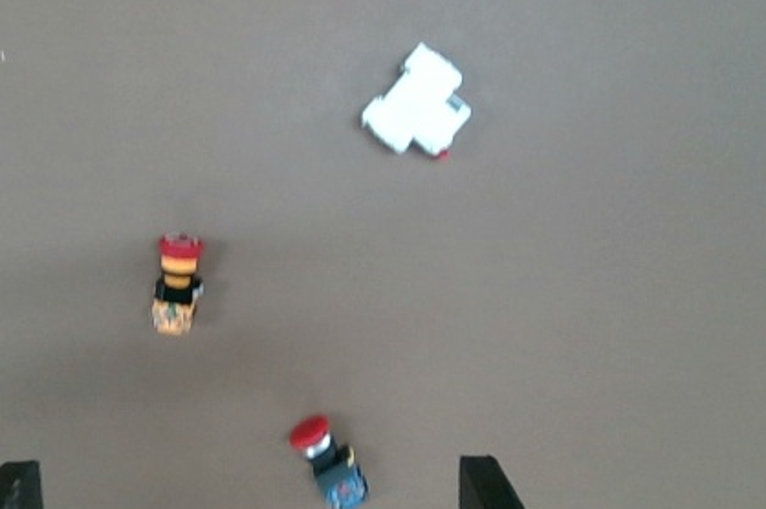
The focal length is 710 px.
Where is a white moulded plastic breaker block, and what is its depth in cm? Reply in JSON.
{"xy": [422, 110], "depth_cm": 56.1}
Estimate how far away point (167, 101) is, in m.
0.597
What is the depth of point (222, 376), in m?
0.618
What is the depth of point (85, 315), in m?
0.616
